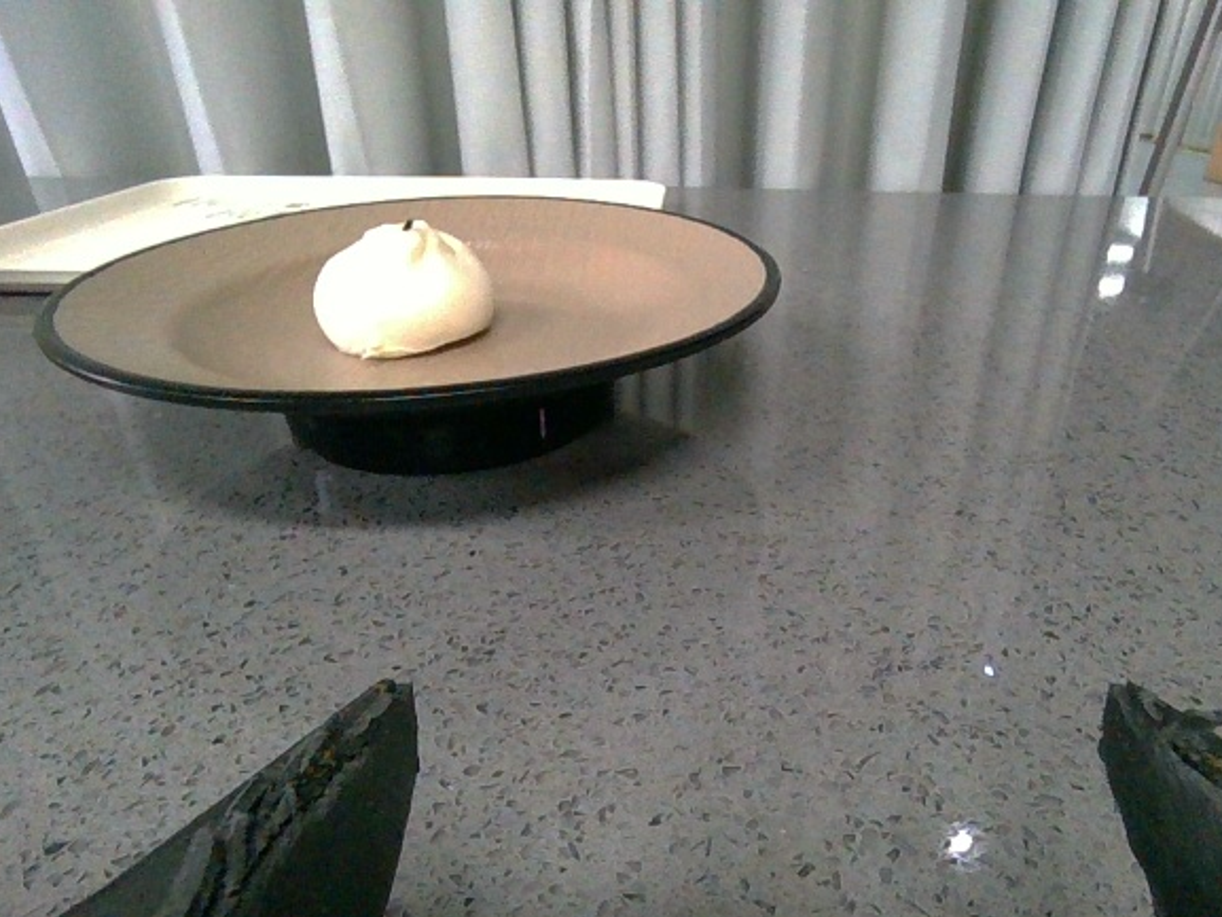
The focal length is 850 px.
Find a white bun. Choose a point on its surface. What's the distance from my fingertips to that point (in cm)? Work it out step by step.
Where the fingertips would meet: pixel (740, 708), depth ≈ 10.0 cm
White bun: pixel (403, 289), depth ≈ 26.2 cm
Forward = object depth - fingertip depth = 26.2 - 10.0 = 16.2 cm
Right of the fingertips ≈ -9.2 cm
Down from the fingertips ≈ -9.4 cm
Distance = sqrt(forward^2 + right^2 + down^2) = sqrt(16.2^2 + (-9.2)^2 + (-9.4)^2) = 20.9 cm
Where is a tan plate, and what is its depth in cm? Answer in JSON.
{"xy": [632, 267], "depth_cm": 33.2}
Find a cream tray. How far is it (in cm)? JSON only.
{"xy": [83, 223], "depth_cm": 52.5}
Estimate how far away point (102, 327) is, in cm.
24.5
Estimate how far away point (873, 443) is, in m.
0.279
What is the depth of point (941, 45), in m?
0.628
